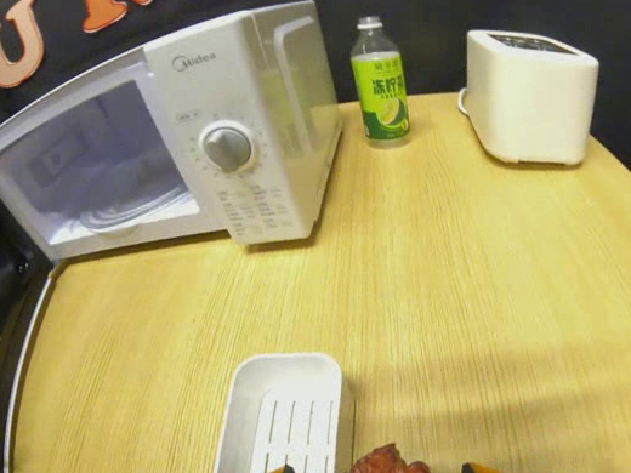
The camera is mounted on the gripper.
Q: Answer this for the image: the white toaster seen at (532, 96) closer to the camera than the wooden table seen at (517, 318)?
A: No
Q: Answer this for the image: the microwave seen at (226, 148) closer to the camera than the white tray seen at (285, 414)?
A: No
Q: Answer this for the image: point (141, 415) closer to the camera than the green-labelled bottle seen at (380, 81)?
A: Yes
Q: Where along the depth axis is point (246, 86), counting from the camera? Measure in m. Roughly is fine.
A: Approximately 0.28 m.
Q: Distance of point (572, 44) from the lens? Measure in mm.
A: Somewhere near 515 mm.
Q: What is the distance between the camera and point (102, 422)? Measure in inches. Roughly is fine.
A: Looks like 11 in.
